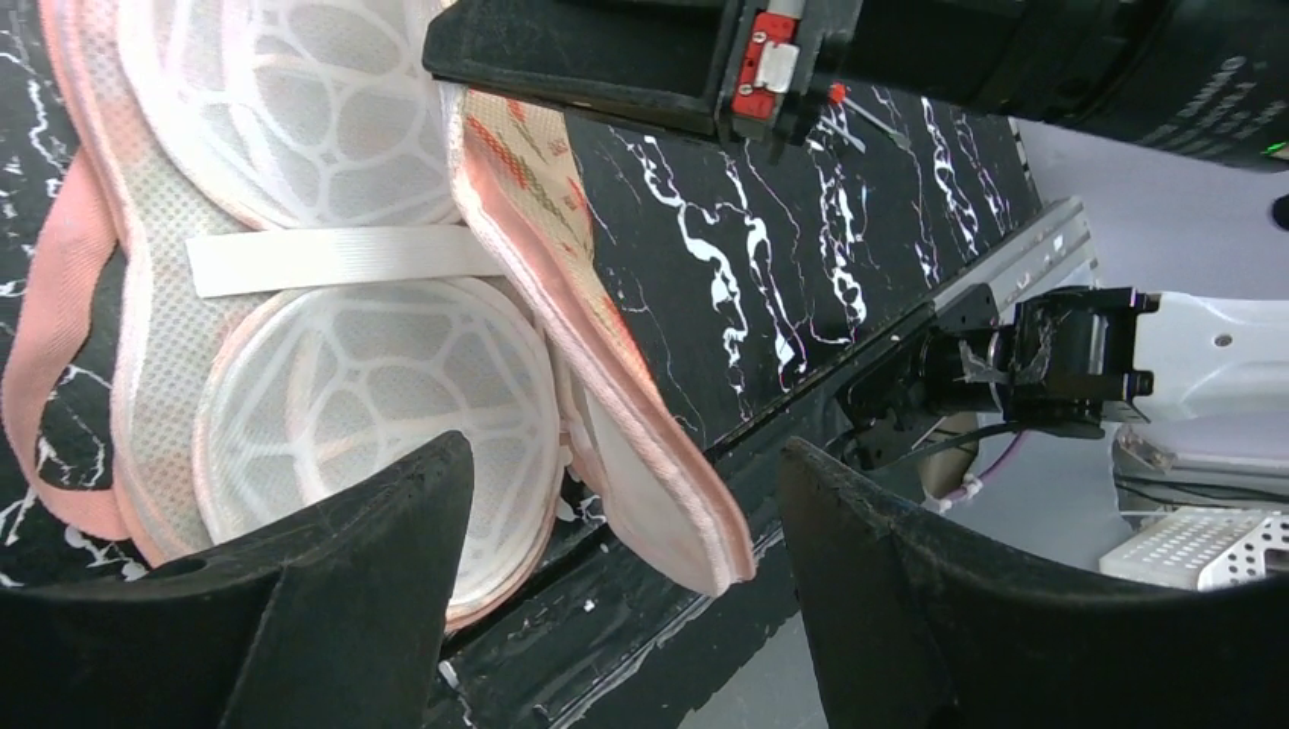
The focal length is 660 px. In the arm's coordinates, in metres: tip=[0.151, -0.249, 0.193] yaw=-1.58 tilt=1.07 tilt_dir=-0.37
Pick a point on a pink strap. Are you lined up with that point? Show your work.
Pink strap: at (78, 236)
Where the gripper would land if it went straight down: (413, 436)
Gap right in the image ≈ -0.124 m
Gap up in the image ≈ 0.072 m
Image right, in the arm's axes = (cos(yaw), sin(yaw)) = (cos(-1.58), sin(-1.58)) = (-0.009, -1.000)
Image up, in the arm's axes = (-sin(yaw), cos(yaw)) = (1.000, -0.009)
Move = gap right · image right + gap up · image up = -0.124 · (-0.009, -1.000) + 0.072 · (1.000, -0.009) = (0.073, 0.123) m
Goal = tip + move = (0.151, -0.249) + (0.073, 0.123) = (0.224, -0.126) m
Distance to move = √(0.073² + 0.123²) = 0.143 m
Lined up (within 0.02 m)? 0.143 ≥ 0.02, so no
